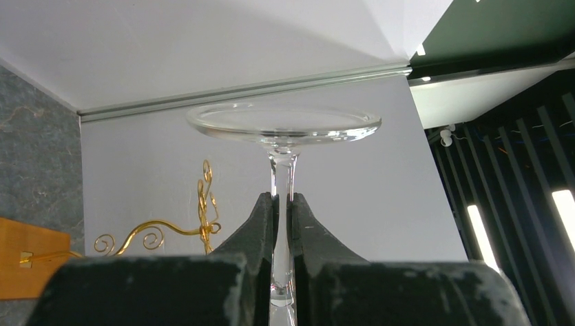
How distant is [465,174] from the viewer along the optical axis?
2.32 m

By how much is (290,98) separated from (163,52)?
36.0 cm

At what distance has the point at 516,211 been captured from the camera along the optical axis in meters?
1.94

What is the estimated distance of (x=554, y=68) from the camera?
1436 mm

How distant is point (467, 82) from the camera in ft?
4.67

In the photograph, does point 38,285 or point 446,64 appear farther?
point 446,64

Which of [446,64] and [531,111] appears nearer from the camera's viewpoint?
[446,64]

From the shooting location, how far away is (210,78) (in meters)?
0.78

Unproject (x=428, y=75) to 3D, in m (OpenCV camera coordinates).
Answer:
(0.653, -0.405, 1.365)

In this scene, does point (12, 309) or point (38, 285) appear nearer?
point (12, 309)

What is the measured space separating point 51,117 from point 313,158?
0.63 meters

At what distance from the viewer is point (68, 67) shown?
2.068 feet

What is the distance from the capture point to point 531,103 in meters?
1.73

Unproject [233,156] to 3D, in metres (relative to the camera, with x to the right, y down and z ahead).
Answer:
(-0.148, -0.017, 0.815)

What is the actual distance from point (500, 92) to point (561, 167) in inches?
20.43

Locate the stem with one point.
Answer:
(281, 185)

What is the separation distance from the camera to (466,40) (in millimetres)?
1224

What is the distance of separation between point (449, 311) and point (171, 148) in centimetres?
85.0
